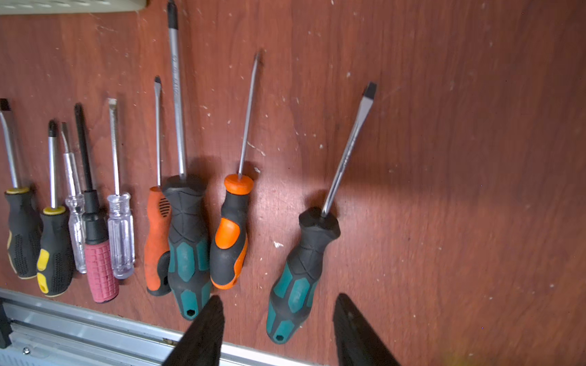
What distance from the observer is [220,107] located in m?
0.151

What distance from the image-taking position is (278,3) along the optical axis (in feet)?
0.420

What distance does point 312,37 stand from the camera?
0.130 metres

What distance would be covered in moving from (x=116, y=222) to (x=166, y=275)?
0.059m

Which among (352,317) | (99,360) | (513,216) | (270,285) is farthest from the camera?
(99,360)

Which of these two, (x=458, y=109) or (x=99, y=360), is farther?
(x=99, y=360)

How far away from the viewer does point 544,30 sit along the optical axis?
0.379ft

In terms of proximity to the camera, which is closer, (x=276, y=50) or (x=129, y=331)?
(x=276, y=50)

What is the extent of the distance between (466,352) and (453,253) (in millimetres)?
78

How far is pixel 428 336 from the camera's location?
177mm

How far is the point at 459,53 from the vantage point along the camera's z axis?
123mm

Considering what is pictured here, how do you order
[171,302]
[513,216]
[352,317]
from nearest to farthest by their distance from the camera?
[352,317] < [513,216] < [171,302]

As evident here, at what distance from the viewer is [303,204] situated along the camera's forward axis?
0.532ft

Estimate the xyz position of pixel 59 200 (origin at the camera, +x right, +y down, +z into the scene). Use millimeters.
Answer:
(-212, 15, 199)

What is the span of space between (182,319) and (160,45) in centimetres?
21.6

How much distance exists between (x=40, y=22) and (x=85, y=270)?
190 mm

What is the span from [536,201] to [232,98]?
190 millimetres

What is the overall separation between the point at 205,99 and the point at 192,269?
11.2 centimetres

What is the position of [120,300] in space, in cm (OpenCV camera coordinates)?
(-17.3, 11.0, 22.4)

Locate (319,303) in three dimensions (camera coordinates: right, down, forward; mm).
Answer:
(21, 89, 184)

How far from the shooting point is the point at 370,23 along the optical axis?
12.5 centimetres

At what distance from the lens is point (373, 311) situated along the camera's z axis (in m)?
0.178

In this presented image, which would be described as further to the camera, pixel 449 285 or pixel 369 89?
pixel 449 285
